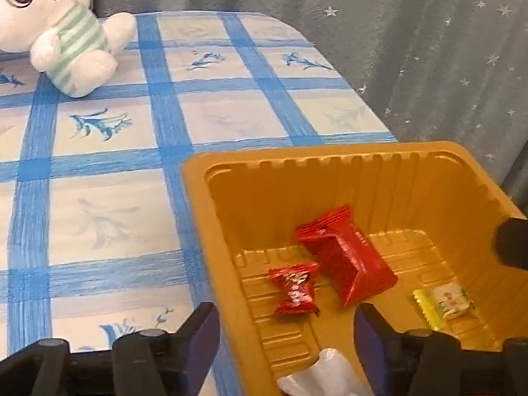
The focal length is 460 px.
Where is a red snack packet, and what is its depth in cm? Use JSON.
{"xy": [357, 271], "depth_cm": 27.9}
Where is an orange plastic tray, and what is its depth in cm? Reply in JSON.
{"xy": [426, 203], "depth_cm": 34.6}
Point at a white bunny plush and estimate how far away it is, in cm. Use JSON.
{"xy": [27, 2], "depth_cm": 31.8}
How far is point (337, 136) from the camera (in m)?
0.43
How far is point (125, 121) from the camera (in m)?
0.39
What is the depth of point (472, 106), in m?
1.01
